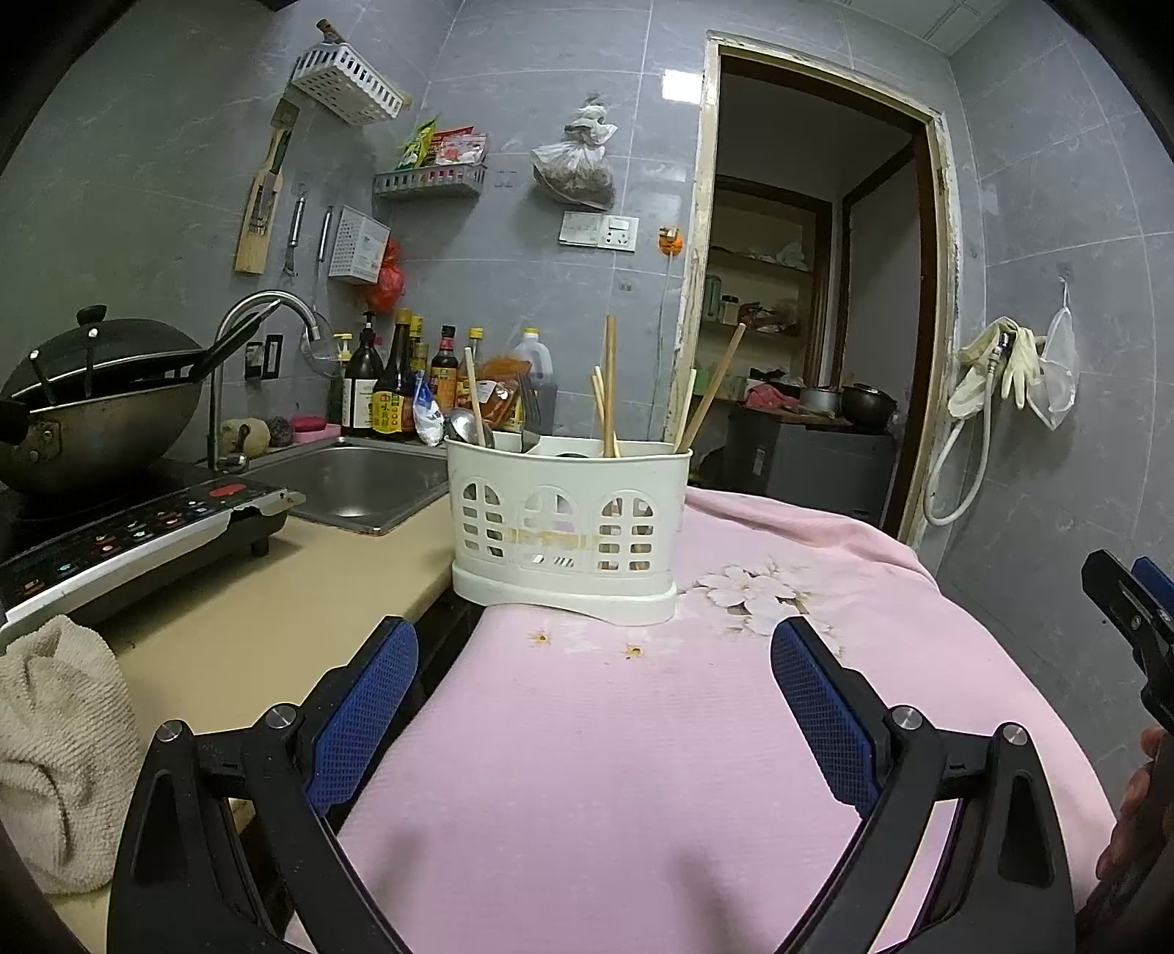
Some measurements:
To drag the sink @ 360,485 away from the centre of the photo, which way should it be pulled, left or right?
left
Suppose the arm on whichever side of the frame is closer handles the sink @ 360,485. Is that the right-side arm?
no
